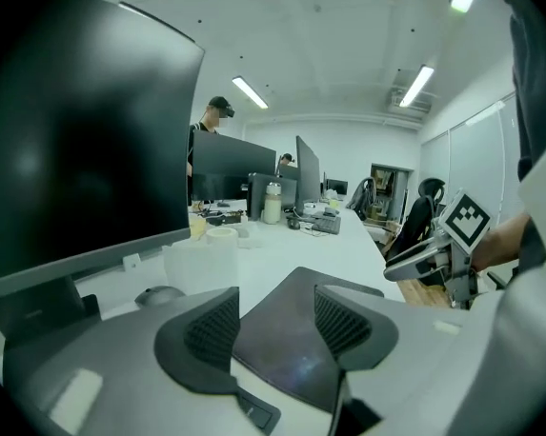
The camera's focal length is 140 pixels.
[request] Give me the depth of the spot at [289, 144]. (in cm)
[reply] ~385.1 cm.
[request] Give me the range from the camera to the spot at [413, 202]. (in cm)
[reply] ~266.5 cm.
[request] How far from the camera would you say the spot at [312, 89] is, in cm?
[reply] ~285.7 cm.
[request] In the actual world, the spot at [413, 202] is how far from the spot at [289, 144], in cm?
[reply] ~369.2 cm.
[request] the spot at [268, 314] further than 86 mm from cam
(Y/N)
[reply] Y.
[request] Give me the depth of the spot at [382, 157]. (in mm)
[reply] ~2931 mm.
